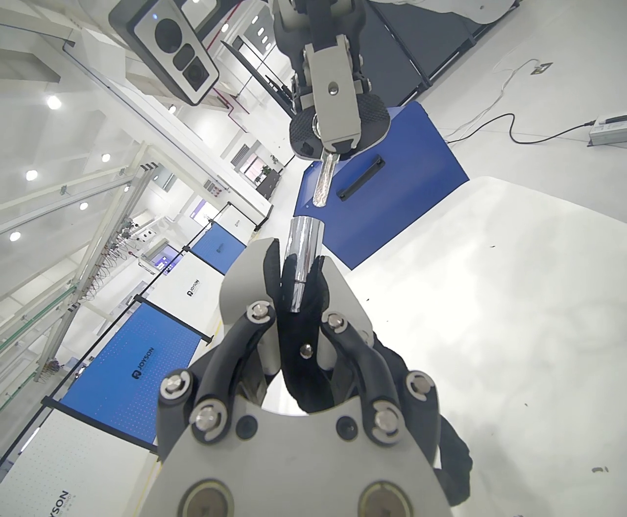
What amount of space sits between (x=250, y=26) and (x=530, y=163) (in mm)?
6333

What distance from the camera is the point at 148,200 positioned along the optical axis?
6.057 m

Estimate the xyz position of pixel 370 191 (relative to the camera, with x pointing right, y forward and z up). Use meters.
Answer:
(0.186, 0.618, 0.188)

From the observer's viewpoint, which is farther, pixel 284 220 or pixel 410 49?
pixel 284 220

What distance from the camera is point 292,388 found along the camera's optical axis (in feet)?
0.358

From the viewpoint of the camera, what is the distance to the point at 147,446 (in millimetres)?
2178

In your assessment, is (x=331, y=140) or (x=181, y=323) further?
(x=181, y=323)

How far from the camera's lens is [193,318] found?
3.657 m

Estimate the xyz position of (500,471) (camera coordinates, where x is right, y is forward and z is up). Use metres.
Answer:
(0.199, 0.207, -0.207)

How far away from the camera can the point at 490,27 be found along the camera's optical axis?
2874 mm

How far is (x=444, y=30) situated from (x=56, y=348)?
30.681ft

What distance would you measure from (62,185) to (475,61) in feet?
22.348

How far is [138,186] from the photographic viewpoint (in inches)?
211.00

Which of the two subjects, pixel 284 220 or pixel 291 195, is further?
pixel 291 195

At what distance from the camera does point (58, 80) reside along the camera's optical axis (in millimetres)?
3502

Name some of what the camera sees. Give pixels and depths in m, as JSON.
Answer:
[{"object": "chrome lock", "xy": [301, 244], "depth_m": 0.125}]

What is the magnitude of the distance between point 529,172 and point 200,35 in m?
1.655

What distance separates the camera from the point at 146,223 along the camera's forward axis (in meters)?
6.016
